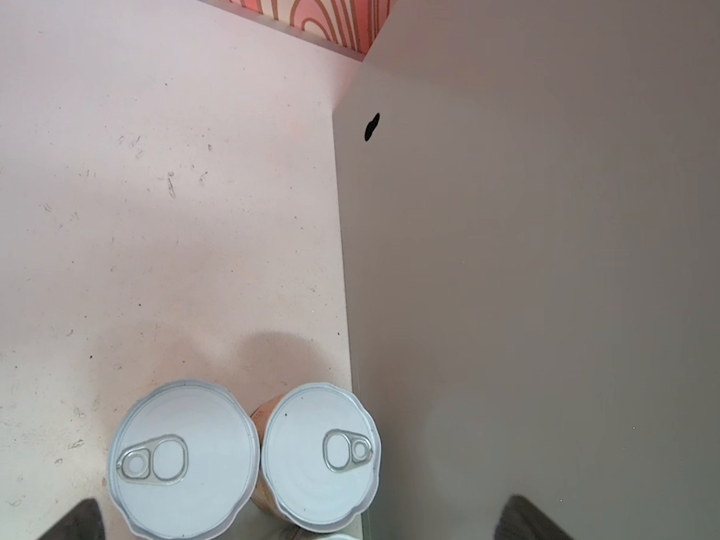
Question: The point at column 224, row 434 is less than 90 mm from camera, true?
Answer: No

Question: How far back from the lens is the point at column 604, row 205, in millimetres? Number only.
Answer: 171

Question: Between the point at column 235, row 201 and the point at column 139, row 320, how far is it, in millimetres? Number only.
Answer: 122

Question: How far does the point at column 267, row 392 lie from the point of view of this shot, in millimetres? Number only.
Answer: 281

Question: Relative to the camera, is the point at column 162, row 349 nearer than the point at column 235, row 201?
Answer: Yes

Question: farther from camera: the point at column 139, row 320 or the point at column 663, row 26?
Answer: point at column 139, row 320

